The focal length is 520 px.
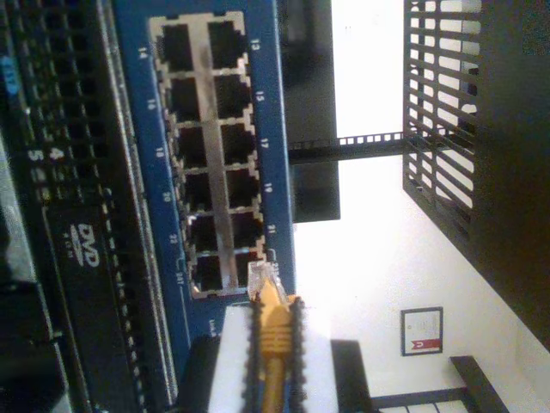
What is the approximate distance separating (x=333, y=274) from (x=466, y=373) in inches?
54.32

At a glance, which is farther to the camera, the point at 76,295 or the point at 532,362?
the point at 532,362

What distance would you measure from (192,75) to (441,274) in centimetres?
410.4

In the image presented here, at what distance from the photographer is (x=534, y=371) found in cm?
401.0

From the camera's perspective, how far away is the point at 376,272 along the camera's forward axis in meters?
4.007

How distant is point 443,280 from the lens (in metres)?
4.042

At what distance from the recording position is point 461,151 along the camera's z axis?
1.416 ft

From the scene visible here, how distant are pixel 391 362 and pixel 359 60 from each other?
257.9 centimetres

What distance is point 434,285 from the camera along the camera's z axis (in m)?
4.056

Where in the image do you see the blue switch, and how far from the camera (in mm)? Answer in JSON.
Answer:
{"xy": [273, 103], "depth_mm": 157}

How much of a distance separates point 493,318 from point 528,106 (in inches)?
168.17

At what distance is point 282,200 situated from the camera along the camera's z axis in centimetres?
16.8

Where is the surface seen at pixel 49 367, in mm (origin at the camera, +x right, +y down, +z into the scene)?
(-74, 52, 169)

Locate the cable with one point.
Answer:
(273, 330)

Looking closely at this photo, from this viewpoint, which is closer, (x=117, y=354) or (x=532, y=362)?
(x=117, y=354)

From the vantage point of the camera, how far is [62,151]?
146 mm

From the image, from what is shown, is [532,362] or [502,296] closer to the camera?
[502,296]

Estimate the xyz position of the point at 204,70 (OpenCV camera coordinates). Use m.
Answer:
(-0.022, -0.039, 0.152)

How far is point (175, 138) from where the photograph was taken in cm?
16.0
